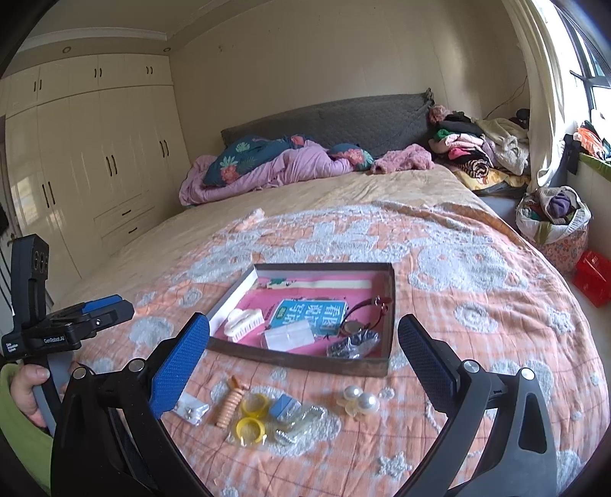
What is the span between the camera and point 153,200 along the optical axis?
2224 millimetres

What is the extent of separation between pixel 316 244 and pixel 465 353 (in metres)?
0.46

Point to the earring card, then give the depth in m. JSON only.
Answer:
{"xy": [191, 409], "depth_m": 0.240}

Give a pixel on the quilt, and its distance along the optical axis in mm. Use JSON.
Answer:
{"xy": [477, 275], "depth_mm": 371}

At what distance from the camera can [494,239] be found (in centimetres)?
44.4

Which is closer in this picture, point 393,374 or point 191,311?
point 393,374

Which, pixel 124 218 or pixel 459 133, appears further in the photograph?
pixel 124 218

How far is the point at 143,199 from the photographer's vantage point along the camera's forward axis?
209.3cm

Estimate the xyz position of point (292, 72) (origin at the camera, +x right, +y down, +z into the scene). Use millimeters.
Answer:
(-110, -1821, 1897)

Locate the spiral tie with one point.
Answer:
[229, 407]

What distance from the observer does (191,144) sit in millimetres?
2579

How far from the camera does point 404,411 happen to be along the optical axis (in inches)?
8.01

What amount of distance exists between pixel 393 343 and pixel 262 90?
2.62 meters

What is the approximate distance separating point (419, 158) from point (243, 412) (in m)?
1.51

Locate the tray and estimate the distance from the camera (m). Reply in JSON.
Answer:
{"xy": [302, 361], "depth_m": 0.282}

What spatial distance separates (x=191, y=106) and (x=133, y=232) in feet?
5.62

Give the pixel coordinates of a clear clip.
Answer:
(361, 400)

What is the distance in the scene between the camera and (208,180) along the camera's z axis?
1.57 metres

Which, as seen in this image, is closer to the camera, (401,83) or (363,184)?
(363,184)

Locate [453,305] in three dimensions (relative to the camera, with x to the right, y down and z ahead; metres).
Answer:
(0.246, 0.089, 0.322)

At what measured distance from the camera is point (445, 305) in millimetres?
328

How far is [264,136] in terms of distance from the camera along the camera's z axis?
2140 millimetres
